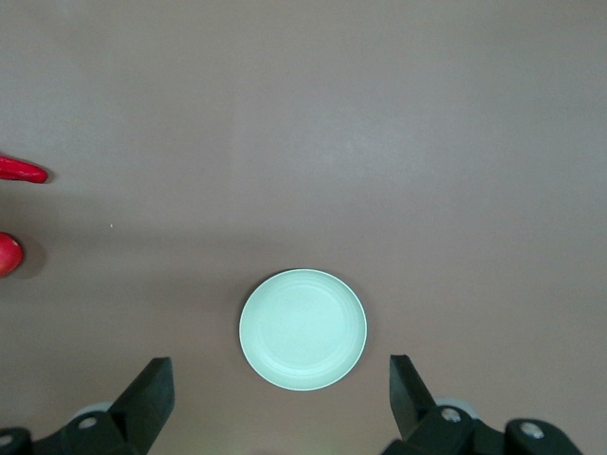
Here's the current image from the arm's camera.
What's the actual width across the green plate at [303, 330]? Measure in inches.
The green plate at [303, 330]: about 8.9 inches.
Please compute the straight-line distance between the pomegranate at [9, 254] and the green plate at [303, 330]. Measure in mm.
About 502 millimeters.
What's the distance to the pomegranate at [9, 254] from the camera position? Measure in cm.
Looks like 58.8 centimeters.
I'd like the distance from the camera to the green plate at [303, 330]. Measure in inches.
Roughly 25.9 inches.
